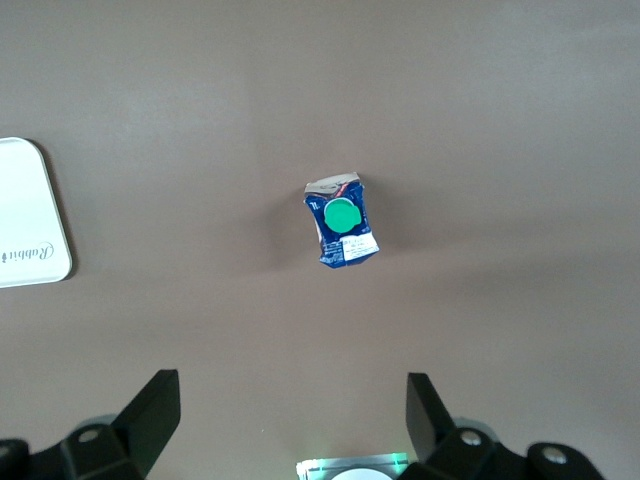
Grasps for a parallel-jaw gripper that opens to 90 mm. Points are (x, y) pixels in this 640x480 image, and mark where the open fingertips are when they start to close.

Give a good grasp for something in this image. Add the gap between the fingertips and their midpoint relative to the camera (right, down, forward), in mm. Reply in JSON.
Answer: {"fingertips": [[309, 232], [376, 214]], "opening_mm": 72, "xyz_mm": [21, -19, 404]}

